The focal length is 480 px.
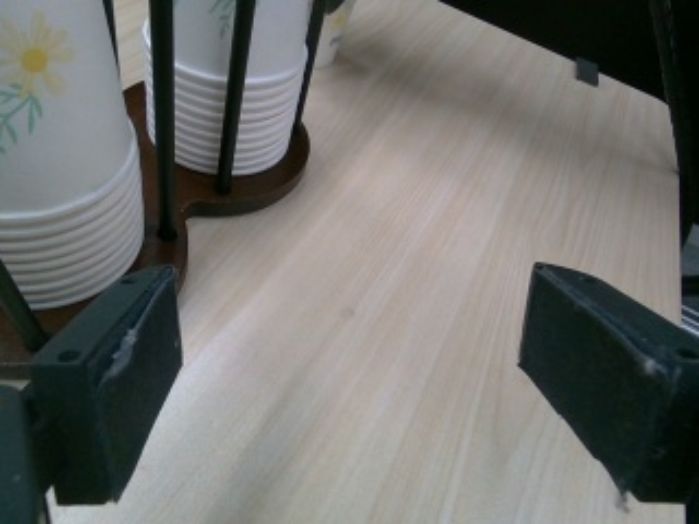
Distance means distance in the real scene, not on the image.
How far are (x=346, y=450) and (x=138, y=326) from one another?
11.7cm

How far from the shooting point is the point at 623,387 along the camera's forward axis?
0.074 m

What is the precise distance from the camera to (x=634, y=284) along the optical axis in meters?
0.281

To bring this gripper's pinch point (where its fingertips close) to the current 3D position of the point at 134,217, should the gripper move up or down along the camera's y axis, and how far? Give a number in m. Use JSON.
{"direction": "up", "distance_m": 0.024}

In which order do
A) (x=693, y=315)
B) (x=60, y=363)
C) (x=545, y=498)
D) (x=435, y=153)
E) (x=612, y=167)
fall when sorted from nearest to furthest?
(x=60, y=363)
(x=545, y=498)
(x=435, y=153)
(x=612, y=167)
(x=693, y=315)

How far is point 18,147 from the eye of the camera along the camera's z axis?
0.369 ft

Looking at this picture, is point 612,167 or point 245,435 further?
point 612,167

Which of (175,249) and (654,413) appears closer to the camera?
(654,413)

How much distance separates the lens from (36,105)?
10.9cm

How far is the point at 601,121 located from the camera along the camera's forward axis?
0.407 m

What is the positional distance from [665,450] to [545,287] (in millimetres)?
33

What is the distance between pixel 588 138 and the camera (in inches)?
15.04

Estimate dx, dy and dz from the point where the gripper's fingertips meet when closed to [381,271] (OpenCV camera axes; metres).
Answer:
(0.016, -0.003, 0.118)

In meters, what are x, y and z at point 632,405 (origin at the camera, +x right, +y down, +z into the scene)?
(0.041, 0.021, 0.073)

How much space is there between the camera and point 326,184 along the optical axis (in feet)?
0.855

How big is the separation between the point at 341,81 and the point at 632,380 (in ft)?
0.994

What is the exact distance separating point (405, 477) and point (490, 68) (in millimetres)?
358

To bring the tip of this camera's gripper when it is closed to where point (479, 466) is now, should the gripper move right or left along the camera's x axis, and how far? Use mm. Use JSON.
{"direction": "right", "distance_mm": 50}

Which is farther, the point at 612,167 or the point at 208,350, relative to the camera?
the point at 612,167

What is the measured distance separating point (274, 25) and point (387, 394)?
151 mm

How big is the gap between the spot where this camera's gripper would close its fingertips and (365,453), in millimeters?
86

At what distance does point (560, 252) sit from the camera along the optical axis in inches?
11.07

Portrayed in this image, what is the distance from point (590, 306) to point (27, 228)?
142mm

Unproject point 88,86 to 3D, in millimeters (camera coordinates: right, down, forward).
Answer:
(-69, -47, 120)

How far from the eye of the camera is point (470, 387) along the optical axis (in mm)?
205

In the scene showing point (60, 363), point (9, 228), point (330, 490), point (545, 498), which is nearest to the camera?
point (60, 363)

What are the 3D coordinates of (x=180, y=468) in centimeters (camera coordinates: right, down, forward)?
(-5.6, 6.8, 15.1)
